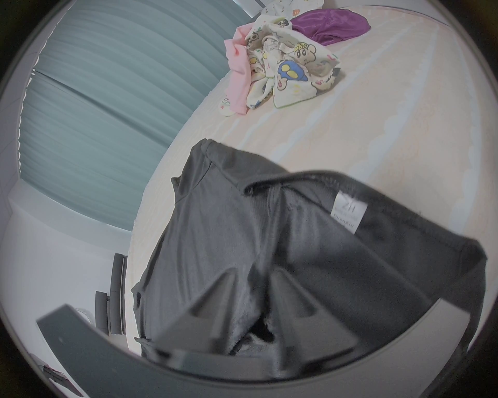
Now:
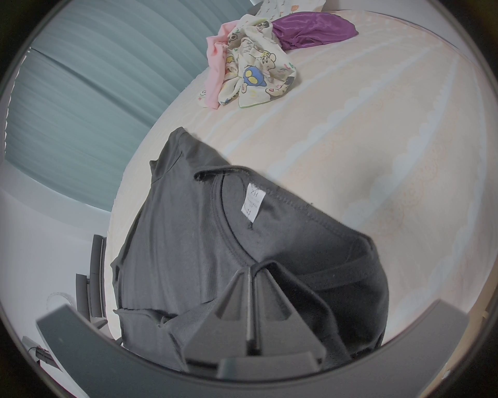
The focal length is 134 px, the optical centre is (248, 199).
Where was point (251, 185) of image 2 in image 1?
[343, 196]
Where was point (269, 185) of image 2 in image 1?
[371, 193]
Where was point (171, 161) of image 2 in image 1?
[197, 176]
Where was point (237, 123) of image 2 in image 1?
[282, 123]
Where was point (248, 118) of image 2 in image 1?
[294, 116]
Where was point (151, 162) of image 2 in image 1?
[173, 179]
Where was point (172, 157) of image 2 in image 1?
[198, 171]
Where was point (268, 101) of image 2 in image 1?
[313, 97]
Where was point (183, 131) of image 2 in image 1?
[209, 141]
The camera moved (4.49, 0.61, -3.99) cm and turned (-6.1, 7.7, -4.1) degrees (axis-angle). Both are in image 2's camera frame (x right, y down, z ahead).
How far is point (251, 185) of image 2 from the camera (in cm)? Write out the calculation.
Match in image 1: (343, 196)
Lens distortion: too large to triangulate
Depth by eye: about 11.9 cm
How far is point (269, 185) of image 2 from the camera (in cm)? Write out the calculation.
Match in image 1: (371, 193)
Lens distortion: too large to triangulate
Depth by eye: about 11.0 cm
